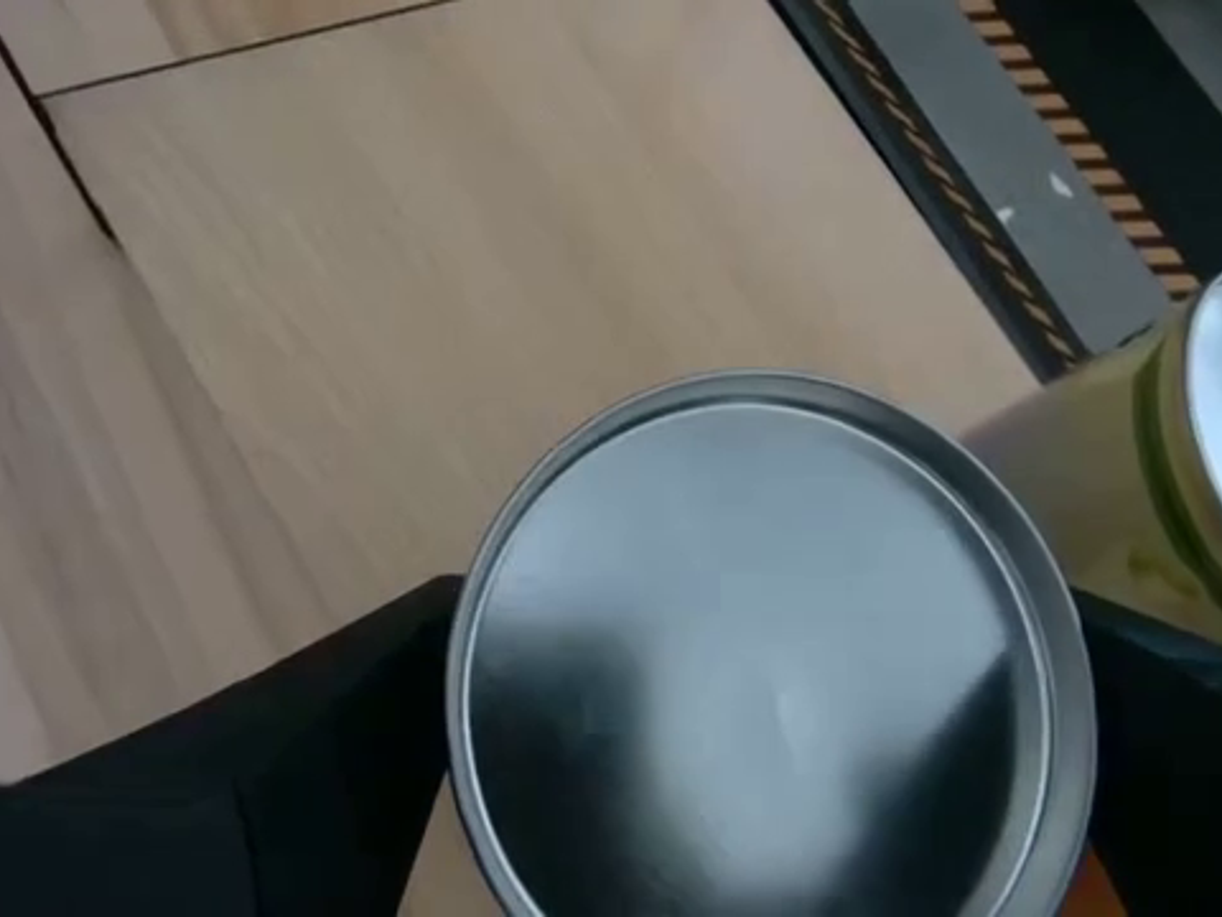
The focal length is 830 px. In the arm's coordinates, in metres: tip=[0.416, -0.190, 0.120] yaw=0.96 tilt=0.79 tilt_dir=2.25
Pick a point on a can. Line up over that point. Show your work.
Can: pixel (770, 650)
Where the gripper would land: (755, 602)
Gap right in the picture ≈ -0.006 m
Gap up in the picture ≈ -0.009 m
Picture right, in the arm's axes = (cos(yaw), sin(yaw)) = (cos(0.96), sin(0.96)) = (0.574, 0.819)
Picture up, in the arm's axes = (-sin(yaw), cos(yaw)) = (-0.819, 0.574)
Move = gap right × picture right + gap up × picture up = -0.006 × (0.574, 0.819) + (-0.009) × (-0.819, 0.574) = (0.004, -0.010) m
Target = tip + move = (0.416, -0.190) + (0.004, -0.010) = (0.420, -0.200) m
Length of the move = √(0.004² + (-0.010)²) = 0.011 m
Lined up before the move (within 0.02 m)? 0.011 < 0.02, so yes
